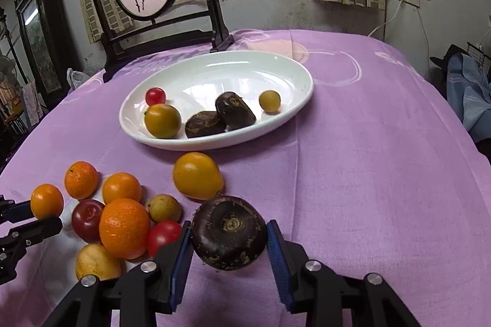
If one person said the dark brown round fruit at pixel (x=229, y=231) is left of the orange-yellow fruit at pixel (x=82, y=177) and another said the orange-yellow fruit at pixel (x=82, y=177) is left of the dark brown round fruit at pixel (x=229, y=231), which claim would be wrong, the second claim or the first claim?
the first claim
Is a right pan the correct fix for the red tomato at pixel (x=164, y=233) being off-centre?
no
In the camera image, which way does the gripper travel when it goes straight from the red tomato at pixel (x=164, y=233) over to the orange-yellow fruit at pixel (x=82, y=177): right or left?
left
A scanner reads this picture one horizontal line at a time, beginning with the top line. Which of the orange-yellow fruit at pixel (x=82, y=177) or the dark brown round fruit at pixel (x=229, y=231) does it reach first?
the orange-yellow fruit
A laser rangefinder at the camera fires one pulse that strikes both the orange-yellow fruit at pixel (x=82, y=177) and the dark brown round fruit at pixel (x=229, y=231). Does the reflection off the orange-yellow fruit at pixel (x=82, y=177) come back later?
yes
